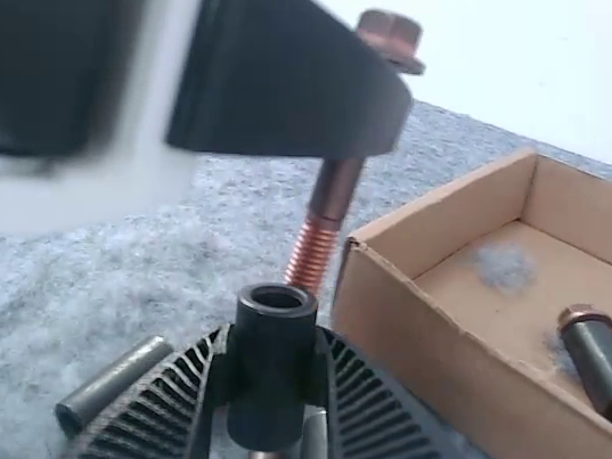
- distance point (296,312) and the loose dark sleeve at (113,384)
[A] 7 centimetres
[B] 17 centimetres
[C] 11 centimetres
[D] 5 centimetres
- [A]
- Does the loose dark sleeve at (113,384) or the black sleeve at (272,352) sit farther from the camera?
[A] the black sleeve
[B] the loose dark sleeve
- [B]
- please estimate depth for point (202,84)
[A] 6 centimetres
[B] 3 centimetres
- [A]
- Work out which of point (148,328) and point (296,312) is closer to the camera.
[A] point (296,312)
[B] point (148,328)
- [A]
